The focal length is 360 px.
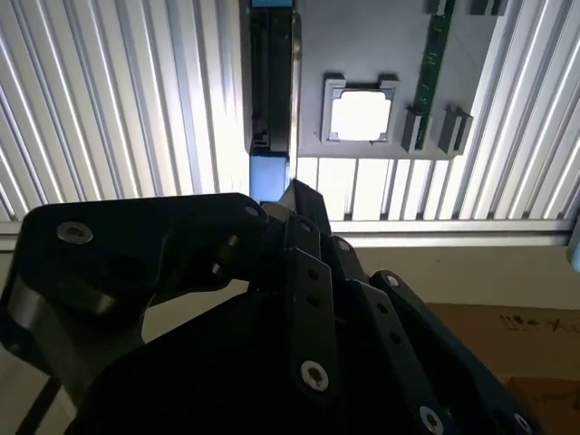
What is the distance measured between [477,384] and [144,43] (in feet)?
1.053

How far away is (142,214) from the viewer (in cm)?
8.7

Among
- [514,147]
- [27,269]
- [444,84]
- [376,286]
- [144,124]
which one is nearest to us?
[27,269]

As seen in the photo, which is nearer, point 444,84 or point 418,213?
point 444,84

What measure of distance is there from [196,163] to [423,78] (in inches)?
8.63

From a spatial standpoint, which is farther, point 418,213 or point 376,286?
point 418,213

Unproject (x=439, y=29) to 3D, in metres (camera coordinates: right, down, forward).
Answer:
(0.115, -0.143, 0.271)

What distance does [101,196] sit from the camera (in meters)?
0.369

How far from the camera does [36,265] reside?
6.4cm

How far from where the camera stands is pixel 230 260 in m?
0.106

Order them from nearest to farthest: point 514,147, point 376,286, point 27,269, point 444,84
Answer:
1. point 27,269
2. point 376,286
3. point 444,84
4. point 514,147

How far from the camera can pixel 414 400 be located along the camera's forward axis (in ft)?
0.217

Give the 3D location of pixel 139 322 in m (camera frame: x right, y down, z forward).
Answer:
(-0.031, 0.022, 0.073)

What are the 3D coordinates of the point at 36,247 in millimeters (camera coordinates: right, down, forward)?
(-47, 6, 67)

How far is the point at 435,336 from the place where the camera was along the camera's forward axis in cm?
9.5

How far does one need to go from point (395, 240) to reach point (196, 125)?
0.798ft

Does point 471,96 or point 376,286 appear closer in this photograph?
point 376,286

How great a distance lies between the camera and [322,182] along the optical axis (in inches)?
14.30

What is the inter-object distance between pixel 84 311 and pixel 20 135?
1.168 ft

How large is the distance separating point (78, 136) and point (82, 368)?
0.333 metres

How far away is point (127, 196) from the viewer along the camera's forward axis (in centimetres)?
37.0

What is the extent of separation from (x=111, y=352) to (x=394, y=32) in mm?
304

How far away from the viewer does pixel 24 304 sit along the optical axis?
62 millimetres
